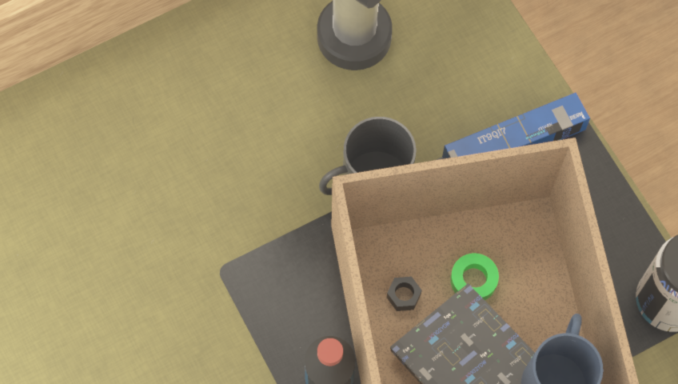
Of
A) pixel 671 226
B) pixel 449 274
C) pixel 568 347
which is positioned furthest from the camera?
pixel 671 226

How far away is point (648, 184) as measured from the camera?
299.6 centimetres

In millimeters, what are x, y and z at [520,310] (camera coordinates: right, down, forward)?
(232, 152, 1916)

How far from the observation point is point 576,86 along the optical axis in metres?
3.074

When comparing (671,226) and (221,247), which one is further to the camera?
(671,226)

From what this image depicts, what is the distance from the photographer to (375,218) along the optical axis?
1.930m

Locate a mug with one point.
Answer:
(565, 359)

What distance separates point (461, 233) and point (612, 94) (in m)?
1.212

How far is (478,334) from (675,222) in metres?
1.216

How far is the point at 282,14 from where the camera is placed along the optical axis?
81.63 inches

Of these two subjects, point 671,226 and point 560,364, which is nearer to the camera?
point 560,364

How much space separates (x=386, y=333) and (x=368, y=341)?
0.179 metres

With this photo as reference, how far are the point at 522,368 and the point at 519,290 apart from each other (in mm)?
126

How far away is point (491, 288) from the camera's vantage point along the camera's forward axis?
1.906 m

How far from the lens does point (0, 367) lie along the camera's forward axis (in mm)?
1884

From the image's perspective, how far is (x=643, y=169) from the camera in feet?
9.868

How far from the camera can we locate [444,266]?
6.353 ft

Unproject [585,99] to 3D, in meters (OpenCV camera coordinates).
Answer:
(0.504, -0.189, 3.063)
